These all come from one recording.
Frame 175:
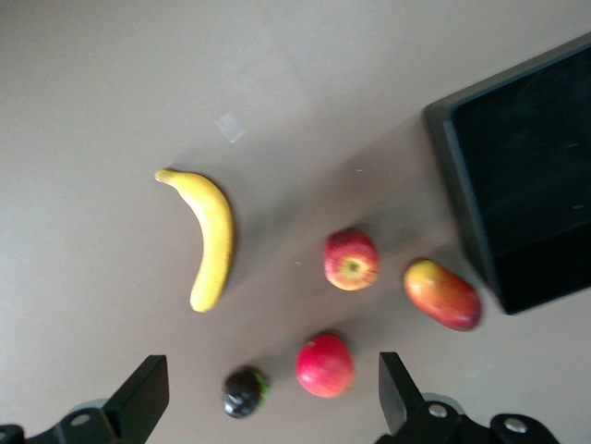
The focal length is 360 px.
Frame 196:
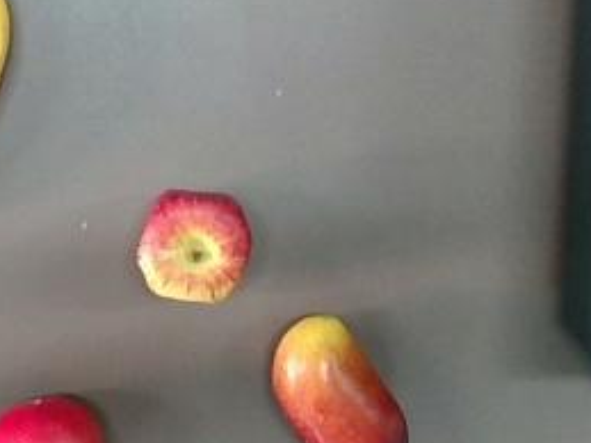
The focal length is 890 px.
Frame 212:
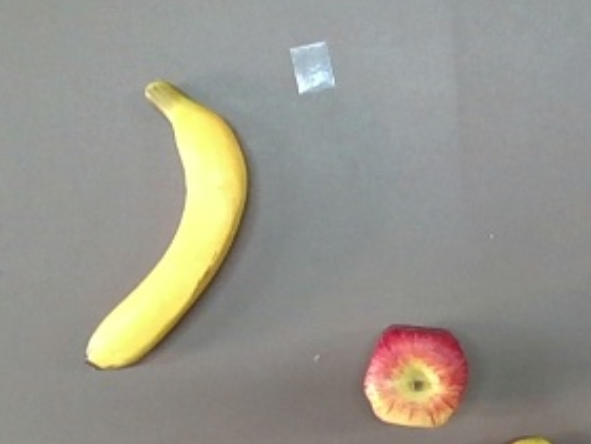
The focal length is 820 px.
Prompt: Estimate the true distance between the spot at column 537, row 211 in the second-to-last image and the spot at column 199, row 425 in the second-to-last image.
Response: The distance separating the spot at column 537, row 211 in the second-to-last image and the spot at column 199, row 425 in the second-to-last image is roughly 25.3 centimeters.

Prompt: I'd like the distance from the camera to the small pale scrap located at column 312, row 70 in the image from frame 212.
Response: Along the camera's viewing axis, the small pale scrap located at column 312, row 70 in the image from frame 212 is 54.6 centimeters out.

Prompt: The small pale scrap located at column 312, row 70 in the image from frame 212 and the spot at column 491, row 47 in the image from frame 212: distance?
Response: A string stretched from the small pale scrap located at column 312, row 70 in the image from frame 212 to the spot at column 491, row 47 in the image from frame 212 would measure 11.6 centimeters.

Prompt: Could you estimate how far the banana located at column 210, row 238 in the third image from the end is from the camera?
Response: In camera coordinates, the banana located at column 210, row 238 in the third image from the end has a depth of 42.9 centimeters.

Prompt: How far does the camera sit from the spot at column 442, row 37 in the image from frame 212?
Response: The distance from the camera to the spot at column 442, row 37 in the image from frame 212 is 53.5 centimeters.

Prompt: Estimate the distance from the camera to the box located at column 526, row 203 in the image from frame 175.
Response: Relative to the camera, the box located at column 526, row 203 in the image from frame 175 sits at a depth of 44.6 centimeters.

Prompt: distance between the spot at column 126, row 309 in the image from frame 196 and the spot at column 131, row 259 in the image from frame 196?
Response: The distance from the spot at column 126, row 309 in the image from frame 196 to the spot at column 131, row 259 in the image from frame 196 is 3.3 centimeters.

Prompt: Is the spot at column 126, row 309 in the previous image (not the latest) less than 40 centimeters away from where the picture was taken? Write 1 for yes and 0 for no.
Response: 0

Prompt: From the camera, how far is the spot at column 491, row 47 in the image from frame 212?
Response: The image puts the spot at column 491, row 47 in the image from frame 212 at a depth of 53.1 centimeters.

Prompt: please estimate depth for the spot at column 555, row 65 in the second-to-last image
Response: The camera depth at the spot at column 555, row 65 in the second-to-last image is 56.2 centimeters.

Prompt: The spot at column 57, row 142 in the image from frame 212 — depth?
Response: The estimated depth of the spot at column 57, row 142 in the image from frame 212 from the camera is 56.8 centimeters.

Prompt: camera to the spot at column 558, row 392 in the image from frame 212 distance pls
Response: Relative to the camera, the spot at column 558, row 392 in the image from frame 212 sits at a depth of 53.5 centimeters.

